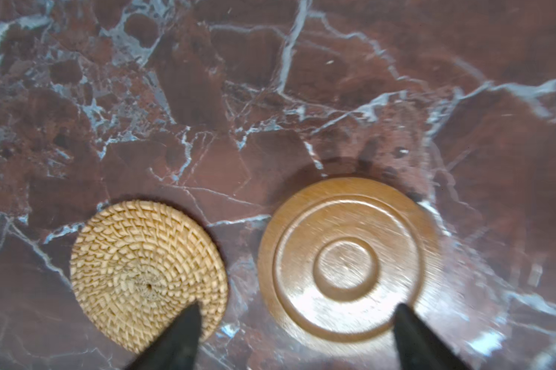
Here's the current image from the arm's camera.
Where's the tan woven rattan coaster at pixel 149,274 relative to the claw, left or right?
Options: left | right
left
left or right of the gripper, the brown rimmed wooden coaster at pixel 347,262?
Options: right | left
right
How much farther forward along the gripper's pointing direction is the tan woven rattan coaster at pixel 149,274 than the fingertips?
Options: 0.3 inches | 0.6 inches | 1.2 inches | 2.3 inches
2.3 inches
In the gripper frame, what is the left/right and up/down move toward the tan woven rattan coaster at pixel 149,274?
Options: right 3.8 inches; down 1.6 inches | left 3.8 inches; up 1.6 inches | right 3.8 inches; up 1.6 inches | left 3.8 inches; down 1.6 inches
left 3.8 inches; down 1.6 inches
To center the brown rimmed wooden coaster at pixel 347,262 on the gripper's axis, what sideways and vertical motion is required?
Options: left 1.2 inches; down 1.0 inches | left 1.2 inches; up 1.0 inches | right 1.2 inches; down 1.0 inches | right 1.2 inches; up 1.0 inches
right 1.2 inches; down 1.0 inches
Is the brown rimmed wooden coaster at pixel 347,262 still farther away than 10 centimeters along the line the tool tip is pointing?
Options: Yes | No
No
